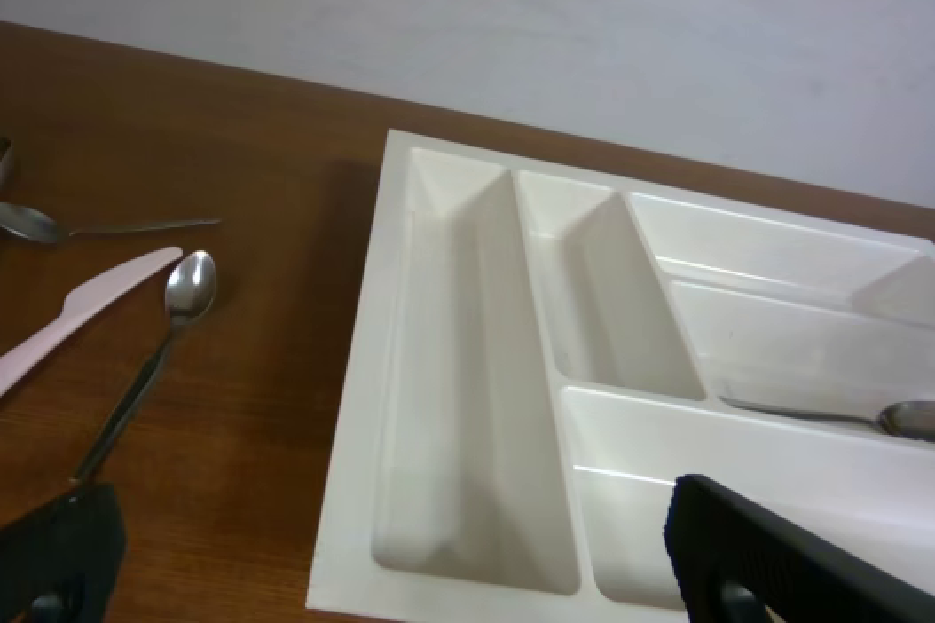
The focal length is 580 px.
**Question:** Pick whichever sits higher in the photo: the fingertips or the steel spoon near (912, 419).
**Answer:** the steel spoon near (912, 419)

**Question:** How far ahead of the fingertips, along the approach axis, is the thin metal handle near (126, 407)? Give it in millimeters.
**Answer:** 145

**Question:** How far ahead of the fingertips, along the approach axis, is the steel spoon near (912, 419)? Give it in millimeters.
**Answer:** 209

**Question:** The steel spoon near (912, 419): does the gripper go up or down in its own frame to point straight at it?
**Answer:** down

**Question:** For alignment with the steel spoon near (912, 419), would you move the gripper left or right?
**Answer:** right

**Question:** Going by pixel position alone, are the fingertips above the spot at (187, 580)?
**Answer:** yes

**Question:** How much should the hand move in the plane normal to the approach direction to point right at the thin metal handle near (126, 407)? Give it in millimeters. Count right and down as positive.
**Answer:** -125, 86

